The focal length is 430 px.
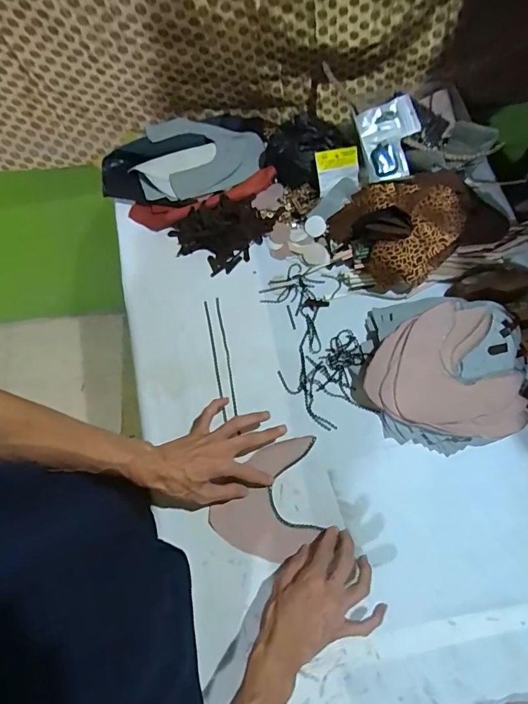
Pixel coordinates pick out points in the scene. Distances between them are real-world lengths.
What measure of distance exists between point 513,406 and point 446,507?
0.553 feet

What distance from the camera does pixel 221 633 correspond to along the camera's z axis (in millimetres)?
537

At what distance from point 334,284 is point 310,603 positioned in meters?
0.465

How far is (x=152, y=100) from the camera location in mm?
797

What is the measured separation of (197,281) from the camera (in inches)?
28.27

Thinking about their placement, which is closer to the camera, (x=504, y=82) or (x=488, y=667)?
(x=488, y=667)

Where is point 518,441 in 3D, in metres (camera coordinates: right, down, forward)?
(0.365, 0.129, 0.614)

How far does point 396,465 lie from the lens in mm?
616

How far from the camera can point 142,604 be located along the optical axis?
36.3cm

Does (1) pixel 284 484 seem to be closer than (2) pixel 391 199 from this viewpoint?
Yes

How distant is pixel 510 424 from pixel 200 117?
779 millimetres

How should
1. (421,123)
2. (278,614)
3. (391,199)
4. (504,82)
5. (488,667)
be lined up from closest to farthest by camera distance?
(278,614) < (488,667) < (391,199) < (421,123) < (504,82)

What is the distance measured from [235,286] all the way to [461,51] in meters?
0.593

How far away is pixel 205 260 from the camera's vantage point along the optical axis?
28.70 inches

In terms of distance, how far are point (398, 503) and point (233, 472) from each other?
0.241 meters

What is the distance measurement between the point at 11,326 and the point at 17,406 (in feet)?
4.306

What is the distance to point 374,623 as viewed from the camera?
49.1 cm

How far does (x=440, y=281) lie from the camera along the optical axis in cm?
71.2

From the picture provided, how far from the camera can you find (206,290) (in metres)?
0.712

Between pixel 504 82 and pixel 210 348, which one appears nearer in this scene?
pixel 210 348

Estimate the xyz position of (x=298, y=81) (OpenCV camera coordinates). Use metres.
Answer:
(0.063, -0.501, 0.791)

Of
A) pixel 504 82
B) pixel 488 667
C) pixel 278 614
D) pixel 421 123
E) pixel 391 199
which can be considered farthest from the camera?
pixel 504 82

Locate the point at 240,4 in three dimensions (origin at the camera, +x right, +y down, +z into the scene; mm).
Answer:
(-35, -527, 648)
